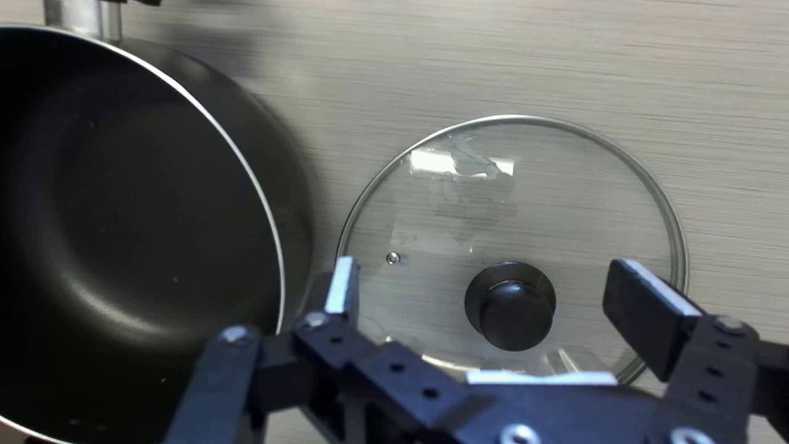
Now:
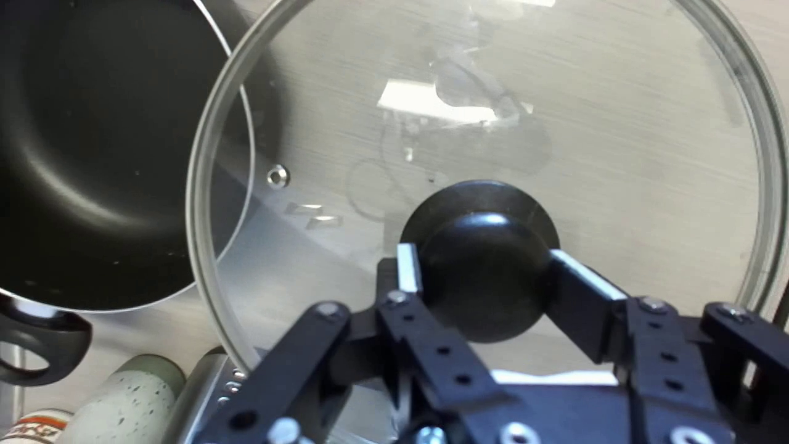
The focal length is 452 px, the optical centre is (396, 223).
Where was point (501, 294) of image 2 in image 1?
moved
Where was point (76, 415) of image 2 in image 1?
out of view
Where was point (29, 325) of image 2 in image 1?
out of view
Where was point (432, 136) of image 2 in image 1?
[478, 195]
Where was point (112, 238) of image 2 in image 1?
[157, 353]
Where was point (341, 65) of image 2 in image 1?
[366, 136]
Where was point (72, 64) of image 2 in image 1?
[99, 183]
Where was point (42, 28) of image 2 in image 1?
[68, 153]
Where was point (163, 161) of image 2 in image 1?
[198, 265]
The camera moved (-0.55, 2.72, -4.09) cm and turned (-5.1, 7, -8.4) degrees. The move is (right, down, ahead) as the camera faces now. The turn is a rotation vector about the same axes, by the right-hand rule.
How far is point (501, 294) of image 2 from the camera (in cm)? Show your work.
In image 1: it moved, so can't triangulate
Depth ≈ 14.6 cm
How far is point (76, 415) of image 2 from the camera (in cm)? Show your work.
In image 1: out of view, so can't triangulate
Depth ≈ 38.6 cm
